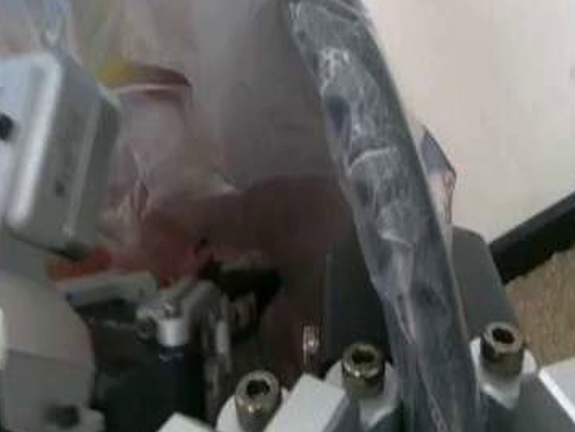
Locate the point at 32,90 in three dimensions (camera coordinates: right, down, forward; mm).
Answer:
(-71, -26, 153)

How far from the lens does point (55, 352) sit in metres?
0.148

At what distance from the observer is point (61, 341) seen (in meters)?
0.151

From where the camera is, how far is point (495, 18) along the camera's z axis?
0.398m

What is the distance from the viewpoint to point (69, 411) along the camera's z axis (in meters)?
0.150

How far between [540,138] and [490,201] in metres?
0.062

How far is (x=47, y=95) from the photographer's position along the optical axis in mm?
153

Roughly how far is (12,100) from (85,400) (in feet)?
0.221

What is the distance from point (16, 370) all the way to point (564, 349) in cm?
47.0

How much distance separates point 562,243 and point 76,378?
49.2 cm

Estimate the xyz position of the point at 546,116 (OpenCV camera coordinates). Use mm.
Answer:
(231, -66, 445)

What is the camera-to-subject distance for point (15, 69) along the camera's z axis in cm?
15.8

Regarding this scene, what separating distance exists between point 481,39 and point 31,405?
0.373 metres

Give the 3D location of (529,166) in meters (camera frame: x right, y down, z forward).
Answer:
(0.225, -0.035, 0.467)

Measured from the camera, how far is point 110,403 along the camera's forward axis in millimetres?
159

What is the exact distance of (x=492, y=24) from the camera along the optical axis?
1.316 ft

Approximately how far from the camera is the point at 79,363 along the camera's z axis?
0.153 m

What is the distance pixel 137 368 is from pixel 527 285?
18.02 inches
